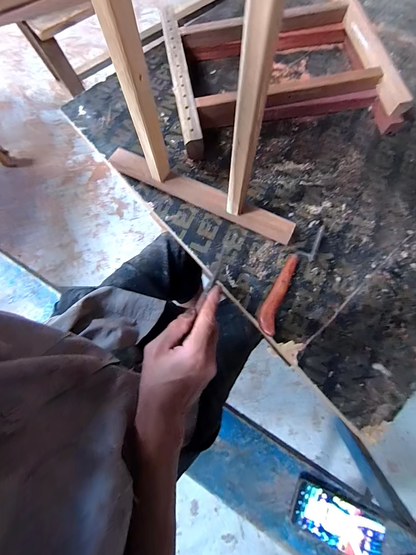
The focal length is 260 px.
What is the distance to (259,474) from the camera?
0.556 m

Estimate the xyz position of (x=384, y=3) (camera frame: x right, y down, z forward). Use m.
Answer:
(0.392, -0.610, 0.473)

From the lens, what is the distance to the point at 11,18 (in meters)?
0.508

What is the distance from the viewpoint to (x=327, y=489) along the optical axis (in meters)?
0.541

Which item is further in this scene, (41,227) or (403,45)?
(41,227)

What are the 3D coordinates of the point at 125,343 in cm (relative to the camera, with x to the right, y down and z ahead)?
(-13.9, 10.3, 47.3)

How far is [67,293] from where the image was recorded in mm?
564

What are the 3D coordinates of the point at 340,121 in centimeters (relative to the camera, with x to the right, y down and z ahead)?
(25.1, -29.8, 43.8)

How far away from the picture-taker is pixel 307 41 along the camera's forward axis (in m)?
0.457

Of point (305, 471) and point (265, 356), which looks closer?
point (305, 471)

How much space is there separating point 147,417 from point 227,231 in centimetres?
27.2

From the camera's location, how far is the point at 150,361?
0.315 m

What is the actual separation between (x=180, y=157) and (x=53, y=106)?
55.08 inches

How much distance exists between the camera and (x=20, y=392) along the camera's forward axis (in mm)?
257

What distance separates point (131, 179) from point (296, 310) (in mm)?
353

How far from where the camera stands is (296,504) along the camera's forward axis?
21.10 inches

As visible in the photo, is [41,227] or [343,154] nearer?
[343,154]

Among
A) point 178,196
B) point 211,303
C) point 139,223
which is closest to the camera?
point 211,303

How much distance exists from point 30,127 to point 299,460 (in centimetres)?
176.5

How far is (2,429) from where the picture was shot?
22.4 cm

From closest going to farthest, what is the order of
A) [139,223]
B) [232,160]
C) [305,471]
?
[232,160] < [305,471] < [139,223]

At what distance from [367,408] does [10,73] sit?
2.158 m

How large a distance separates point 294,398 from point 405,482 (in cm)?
44.2
